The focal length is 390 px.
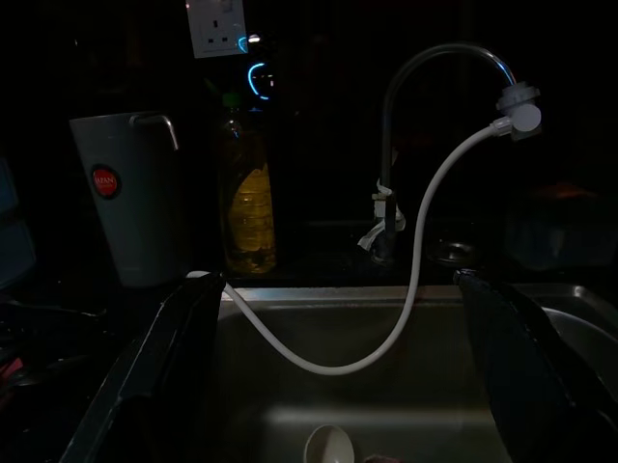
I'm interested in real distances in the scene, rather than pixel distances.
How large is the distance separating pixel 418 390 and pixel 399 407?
3.8cm

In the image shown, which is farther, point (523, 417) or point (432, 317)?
point (432, 317)

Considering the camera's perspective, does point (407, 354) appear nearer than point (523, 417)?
No

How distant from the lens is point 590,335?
449 mm

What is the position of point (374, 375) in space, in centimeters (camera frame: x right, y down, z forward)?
(8.8, 21.3, 54.5)

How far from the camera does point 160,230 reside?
52.5cm

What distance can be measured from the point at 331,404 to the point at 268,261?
0.225 metres

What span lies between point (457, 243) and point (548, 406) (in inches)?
21.51

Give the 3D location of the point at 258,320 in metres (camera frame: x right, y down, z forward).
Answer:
(-0.071, 0.131, 0.525)

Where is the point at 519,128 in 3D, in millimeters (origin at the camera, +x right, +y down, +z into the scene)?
(215, -98, 401)

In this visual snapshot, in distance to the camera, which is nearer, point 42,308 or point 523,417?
point 523,417

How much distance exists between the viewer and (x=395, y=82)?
473 mm

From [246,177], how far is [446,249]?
308mm

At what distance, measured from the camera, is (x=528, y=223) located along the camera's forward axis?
525 millimetres

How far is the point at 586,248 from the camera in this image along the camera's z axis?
51.4 centimetres

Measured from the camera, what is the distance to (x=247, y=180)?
54.4cm

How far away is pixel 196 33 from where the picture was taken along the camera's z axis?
538 millimetres

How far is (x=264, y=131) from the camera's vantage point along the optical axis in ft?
1.837

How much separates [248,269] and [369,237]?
18.9cm

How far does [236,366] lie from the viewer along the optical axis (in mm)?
529

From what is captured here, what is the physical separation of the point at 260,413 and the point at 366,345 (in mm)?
183
